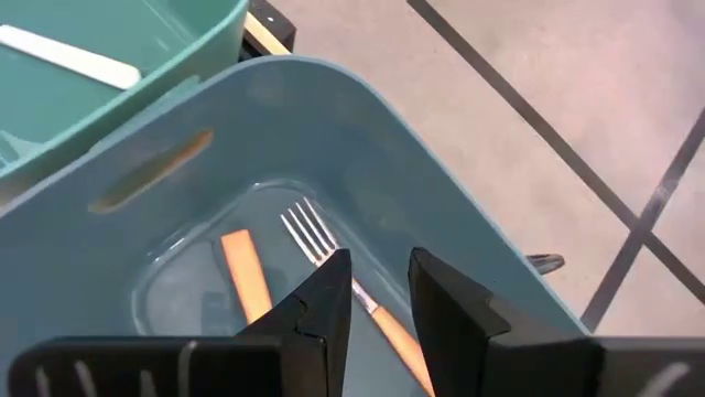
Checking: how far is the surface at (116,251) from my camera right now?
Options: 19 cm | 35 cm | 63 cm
19 cm
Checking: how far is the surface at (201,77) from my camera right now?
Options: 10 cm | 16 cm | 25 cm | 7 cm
16 cm
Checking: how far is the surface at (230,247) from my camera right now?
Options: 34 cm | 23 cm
23 cm
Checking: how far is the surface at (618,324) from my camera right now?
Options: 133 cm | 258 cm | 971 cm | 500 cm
133 cm
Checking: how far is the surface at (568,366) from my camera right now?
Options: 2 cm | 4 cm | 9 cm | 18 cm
4 cm
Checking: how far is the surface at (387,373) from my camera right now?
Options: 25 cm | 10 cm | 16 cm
25 cm
